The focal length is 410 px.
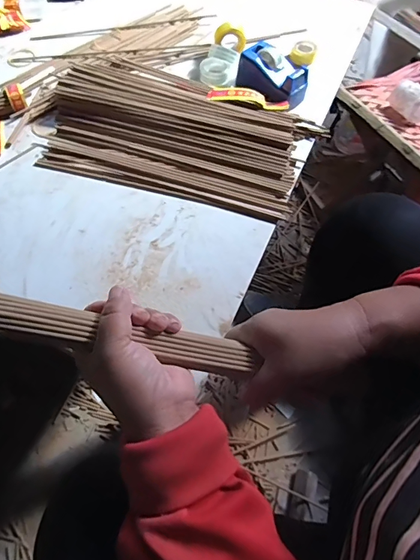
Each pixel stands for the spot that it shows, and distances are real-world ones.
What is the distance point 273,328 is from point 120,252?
21.0 centimetres

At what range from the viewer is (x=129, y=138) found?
0.521 metres

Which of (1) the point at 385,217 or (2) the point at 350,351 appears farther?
(1) the point at 385,217

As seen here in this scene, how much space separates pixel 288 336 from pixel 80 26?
2.101 ft

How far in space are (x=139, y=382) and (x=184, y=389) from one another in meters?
0.037

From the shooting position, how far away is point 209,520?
0.265 m

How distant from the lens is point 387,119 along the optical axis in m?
0.771

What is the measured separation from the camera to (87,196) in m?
0.486

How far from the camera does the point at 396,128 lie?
0.753m

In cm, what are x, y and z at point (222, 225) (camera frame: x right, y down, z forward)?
(1.4, -6.4, 48.2)

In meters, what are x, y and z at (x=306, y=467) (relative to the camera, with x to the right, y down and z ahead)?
(0.171, 0.332, 0.786)

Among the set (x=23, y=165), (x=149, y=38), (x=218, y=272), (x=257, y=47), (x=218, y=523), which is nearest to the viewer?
(x=218, y=523)

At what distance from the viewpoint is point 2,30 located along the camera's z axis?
0.627 meters

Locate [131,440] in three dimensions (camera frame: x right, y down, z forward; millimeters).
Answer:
(-54, 107, 286)

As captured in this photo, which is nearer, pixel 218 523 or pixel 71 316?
pixel 218 523

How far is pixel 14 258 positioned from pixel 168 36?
447 millimetres

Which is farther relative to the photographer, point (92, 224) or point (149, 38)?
point (149, 38)

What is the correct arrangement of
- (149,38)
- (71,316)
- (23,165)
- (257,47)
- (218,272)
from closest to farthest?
(71,316), (218,272), (23,165), (257,47), (149,38)

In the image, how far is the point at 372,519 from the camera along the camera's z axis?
0.240 meters

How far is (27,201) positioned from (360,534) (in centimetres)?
44.3

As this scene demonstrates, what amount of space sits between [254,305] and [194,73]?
46.8 centimetres

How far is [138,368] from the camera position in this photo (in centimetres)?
28.9

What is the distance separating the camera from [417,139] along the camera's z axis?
0.751 metres
